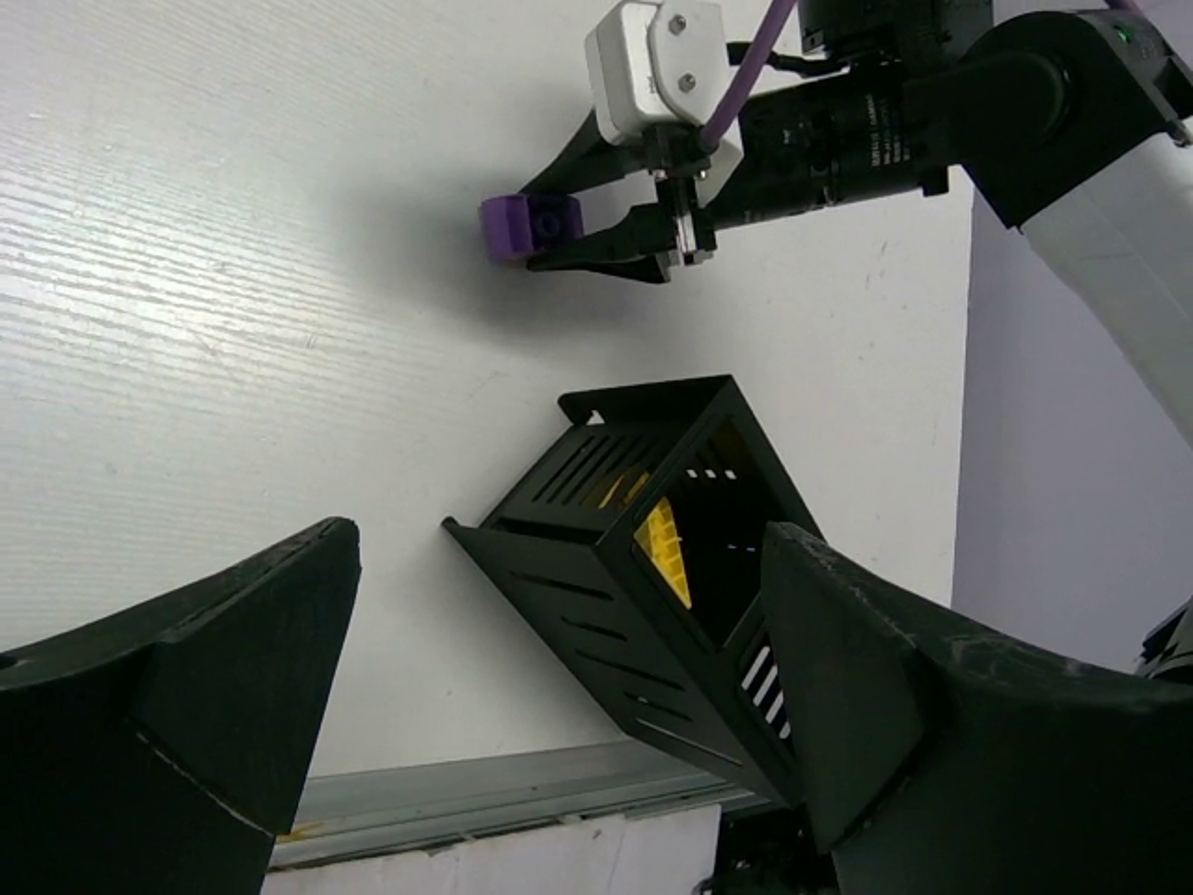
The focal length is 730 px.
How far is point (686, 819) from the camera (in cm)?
48.5
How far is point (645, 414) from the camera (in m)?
0.382
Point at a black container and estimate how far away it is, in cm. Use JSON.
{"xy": [685, 679], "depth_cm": 32.3}
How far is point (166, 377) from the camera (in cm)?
30.5
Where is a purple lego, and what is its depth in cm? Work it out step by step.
Pixel: (524, 224)
Endpoints: (528, 195), (537, 252)
Apparent size = √((537 − 528)² + (252 − 195)²) = 58 px
Real size ≈ 3.0 cm
Depth = focal length × real size ÷ apparent size = 730 × 3.0 ÷ 58 = 37.8 cm
